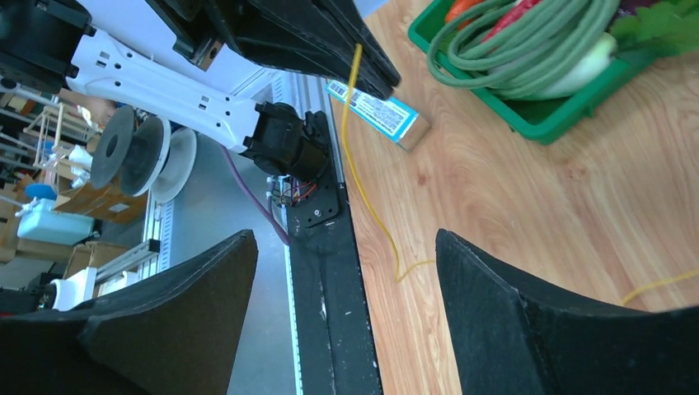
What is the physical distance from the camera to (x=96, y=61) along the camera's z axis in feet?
1.199

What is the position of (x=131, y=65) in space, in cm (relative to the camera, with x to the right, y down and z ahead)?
(-23.4, -14.2, 38.2)

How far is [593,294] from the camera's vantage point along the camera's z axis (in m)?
0.322

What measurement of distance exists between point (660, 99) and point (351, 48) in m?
0.352

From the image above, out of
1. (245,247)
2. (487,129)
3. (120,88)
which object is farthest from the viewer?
(487,129)

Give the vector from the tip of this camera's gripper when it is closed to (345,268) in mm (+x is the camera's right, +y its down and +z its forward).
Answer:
(6, 83, 341)

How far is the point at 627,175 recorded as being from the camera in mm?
334

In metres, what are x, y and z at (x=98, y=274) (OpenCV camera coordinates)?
(-0.634, 0.203, 0.898)

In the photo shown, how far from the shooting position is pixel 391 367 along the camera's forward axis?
1.358 ft

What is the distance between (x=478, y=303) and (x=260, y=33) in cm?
14.7

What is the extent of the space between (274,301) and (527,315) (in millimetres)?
518

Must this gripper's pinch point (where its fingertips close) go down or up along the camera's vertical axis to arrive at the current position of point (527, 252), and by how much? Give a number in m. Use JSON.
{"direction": "down", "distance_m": 0.041}

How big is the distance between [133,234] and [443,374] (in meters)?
2.902

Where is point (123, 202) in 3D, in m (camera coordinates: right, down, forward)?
(-1.657, 0.048, 2.613)

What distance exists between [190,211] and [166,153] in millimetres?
140

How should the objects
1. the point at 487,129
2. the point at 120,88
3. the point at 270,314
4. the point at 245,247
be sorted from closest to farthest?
the point at 245,247
the point at 120,88
the point at 487,129
the point at 270,314

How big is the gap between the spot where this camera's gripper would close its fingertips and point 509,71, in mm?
291

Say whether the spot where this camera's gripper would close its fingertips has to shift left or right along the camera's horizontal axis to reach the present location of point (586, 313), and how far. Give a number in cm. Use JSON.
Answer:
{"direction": "right", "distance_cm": 4.6}

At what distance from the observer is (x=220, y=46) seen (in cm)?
17.7

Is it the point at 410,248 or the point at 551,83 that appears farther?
the point at 410,248

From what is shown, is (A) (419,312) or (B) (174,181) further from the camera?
(B) (174,181)

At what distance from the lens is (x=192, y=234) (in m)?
0.742

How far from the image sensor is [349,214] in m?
0.518

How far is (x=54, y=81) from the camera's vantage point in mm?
348

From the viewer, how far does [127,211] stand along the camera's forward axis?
2726 millimetres

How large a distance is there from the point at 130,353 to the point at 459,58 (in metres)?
0.408
